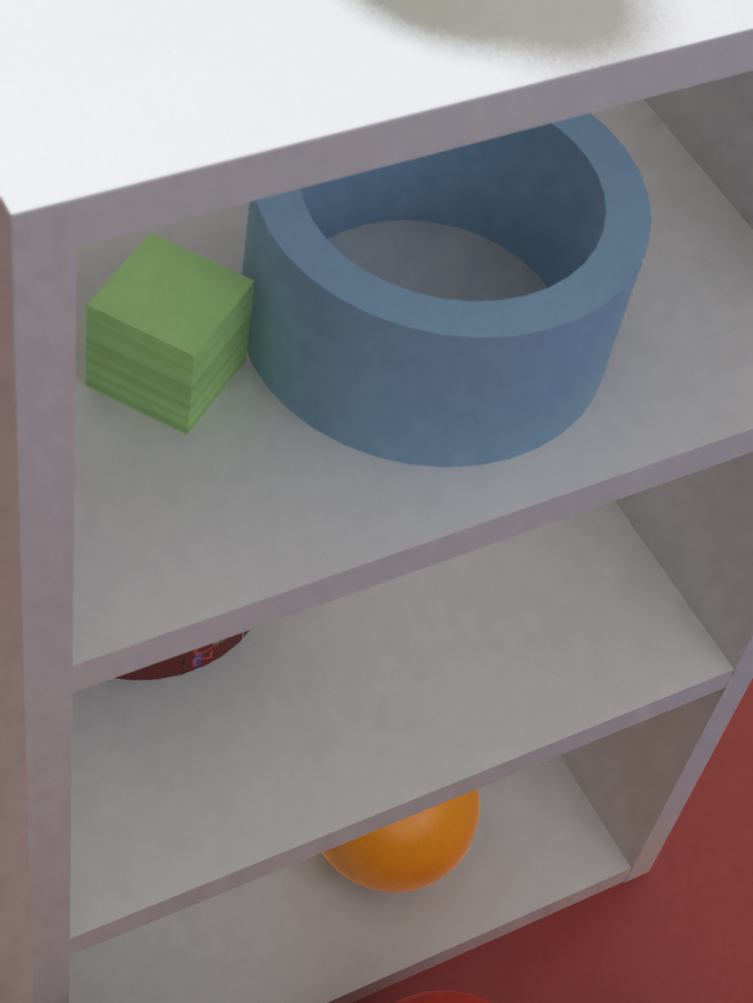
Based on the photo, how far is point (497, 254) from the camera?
1.717 ft

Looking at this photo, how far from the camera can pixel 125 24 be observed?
13.44 inches

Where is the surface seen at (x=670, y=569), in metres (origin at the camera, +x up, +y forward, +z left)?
(-0.023, 0.642, -0.099)

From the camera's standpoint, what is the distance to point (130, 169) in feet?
1.046

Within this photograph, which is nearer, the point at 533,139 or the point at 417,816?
the point at 533,139

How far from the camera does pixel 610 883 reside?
739mm

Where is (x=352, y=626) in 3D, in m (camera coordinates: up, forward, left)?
(-0.040, 0.615, 0.008)

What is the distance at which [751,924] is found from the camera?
74.1 centimetres

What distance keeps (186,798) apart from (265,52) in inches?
11.27

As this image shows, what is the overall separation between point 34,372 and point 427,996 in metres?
0.369

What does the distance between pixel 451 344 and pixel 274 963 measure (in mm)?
331

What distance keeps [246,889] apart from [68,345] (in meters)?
0.409

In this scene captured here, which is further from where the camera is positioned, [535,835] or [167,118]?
[535,835]

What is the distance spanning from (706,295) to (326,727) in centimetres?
17.8

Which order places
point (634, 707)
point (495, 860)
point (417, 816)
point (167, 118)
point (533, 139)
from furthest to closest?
point (495, 860), point (417, 816), point (634, 707), point (533, 139), point (167, 118)

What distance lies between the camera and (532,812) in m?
0.746

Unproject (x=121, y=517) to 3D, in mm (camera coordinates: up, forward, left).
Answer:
(-4, 452, 61)

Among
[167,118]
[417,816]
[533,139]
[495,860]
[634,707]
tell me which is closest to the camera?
[167,118]

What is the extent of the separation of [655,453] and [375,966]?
0.289 m

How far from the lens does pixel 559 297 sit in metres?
0.448

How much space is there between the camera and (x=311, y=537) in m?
0.456

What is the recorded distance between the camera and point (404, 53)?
1.138ft
